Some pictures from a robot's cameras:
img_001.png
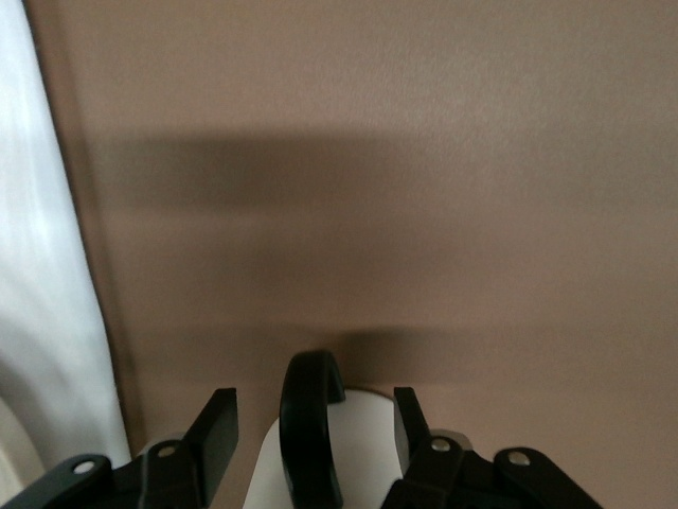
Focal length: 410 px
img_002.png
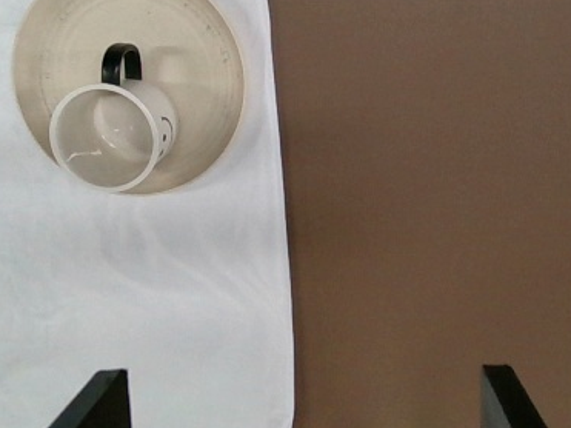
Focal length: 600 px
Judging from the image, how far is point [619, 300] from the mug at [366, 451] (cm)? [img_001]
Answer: Approx. 12.9cm.
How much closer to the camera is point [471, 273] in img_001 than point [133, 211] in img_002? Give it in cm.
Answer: 46.3cm.
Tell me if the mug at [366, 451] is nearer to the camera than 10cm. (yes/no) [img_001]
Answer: No.
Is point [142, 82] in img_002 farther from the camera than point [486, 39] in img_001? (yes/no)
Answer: Yes.
